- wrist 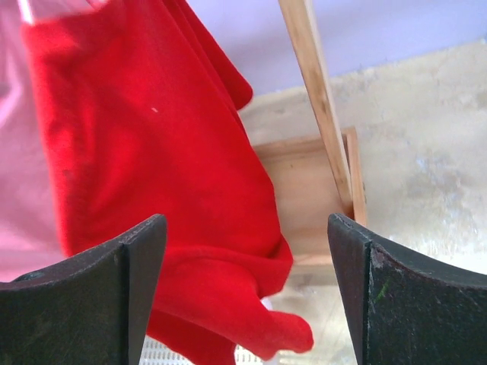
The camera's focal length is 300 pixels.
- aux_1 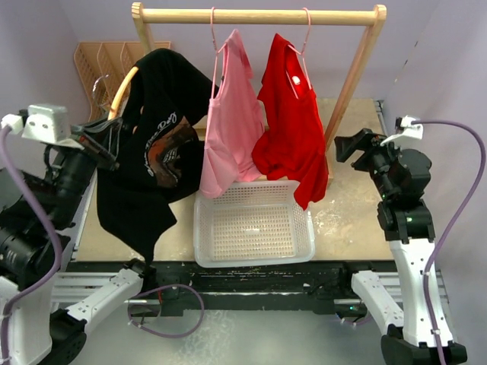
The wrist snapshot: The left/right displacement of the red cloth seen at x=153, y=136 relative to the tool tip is 7.6 cm left.
